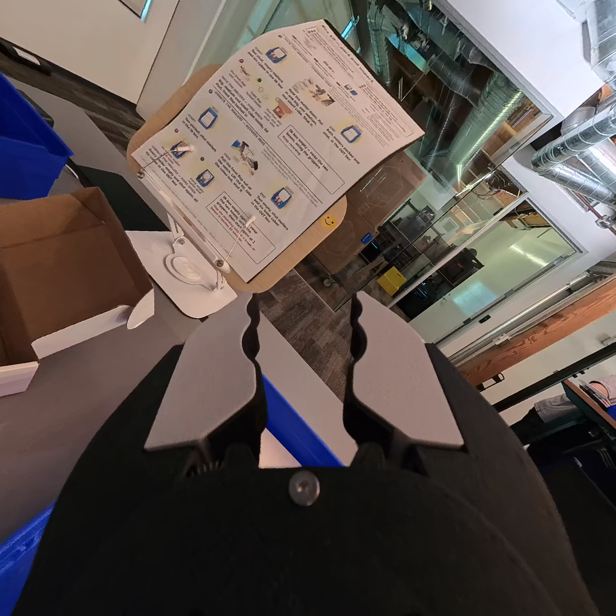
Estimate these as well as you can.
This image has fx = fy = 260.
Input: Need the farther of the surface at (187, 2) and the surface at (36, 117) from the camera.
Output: The surface at (187, 2)
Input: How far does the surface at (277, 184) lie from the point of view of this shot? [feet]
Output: About 1.4 feet
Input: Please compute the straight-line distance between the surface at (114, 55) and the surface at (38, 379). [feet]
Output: About 11.8 feet
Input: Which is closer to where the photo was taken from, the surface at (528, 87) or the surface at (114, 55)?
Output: The surface at (528, 87)
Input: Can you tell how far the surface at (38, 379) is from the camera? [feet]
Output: About 0.9 feet
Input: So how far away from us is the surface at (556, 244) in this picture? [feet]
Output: About 10.9 feet
